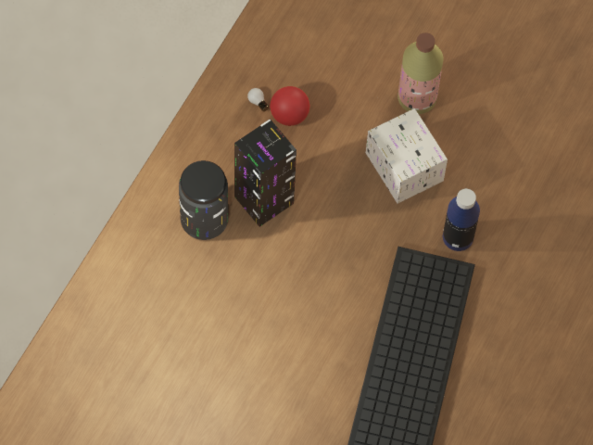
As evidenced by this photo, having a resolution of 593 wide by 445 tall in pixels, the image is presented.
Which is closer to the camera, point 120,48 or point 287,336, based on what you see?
point 287,336

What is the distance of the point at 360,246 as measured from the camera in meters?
3.73

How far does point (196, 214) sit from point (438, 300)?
0.42 metres

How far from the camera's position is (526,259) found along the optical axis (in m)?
3.73

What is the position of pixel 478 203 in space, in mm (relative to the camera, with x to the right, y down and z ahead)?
(303, -32, 3773)

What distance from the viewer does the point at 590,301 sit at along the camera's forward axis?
3.70 metres

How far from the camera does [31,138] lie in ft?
14.73

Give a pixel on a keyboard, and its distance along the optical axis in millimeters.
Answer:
(412,350), 3643 millimeters

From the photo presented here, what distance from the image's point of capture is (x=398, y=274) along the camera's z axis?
369.6 cm

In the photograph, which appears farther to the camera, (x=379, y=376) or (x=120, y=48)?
(x=120, y=48)

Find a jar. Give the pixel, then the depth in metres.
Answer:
(203,200), 3.602 metres

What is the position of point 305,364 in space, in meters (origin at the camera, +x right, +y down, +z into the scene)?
(0.014, 0.229, 3.643)

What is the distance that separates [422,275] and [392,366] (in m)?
0.17

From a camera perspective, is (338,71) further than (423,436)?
Yes

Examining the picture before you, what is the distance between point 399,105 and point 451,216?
0.951 feet

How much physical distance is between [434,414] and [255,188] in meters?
0.46

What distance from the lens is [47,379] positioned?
3622mm

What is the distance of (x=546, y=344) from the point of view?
3.67 m

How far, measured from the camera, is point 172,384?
3.62 metres
